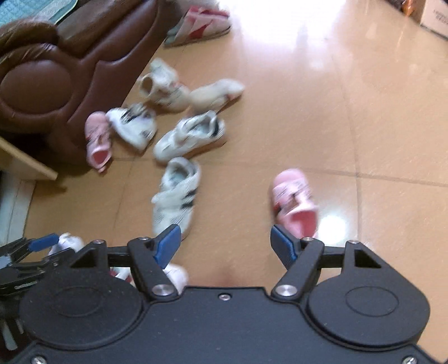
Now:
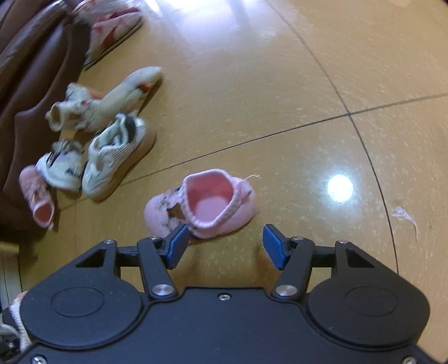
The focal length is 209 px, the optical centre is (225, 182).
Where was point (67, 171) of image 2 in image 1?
[142, 133]
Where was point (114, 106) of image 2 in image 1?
[204, 103]
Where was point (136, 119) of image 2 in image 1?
[220, 121]
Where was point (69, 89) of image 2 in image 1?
[154, 62]
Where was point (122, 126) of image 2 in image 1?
[211, 123]
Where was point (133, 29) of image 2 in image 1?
[220, 33]
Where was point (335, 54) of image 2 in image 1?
[366, 130]
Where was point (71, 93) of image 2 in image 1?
[157, 68]
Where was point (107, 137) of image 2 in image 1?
[193, 124]
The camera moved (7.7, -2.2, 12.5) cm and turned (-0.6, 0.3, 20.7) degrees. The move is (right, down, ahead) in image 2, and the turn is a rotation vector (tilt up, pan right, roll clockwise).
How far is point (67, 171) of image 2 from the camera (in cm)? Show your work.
In image 1: (142, 133)
Lens distortion: too large to triangulate
Depth by eye ≈ 30.4 cm
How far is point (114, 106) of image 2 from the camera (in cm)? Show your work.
In image 1: (204, 103)
Lens distortion: too large to triangulate
Depth by eye ≈ 29.4 cm
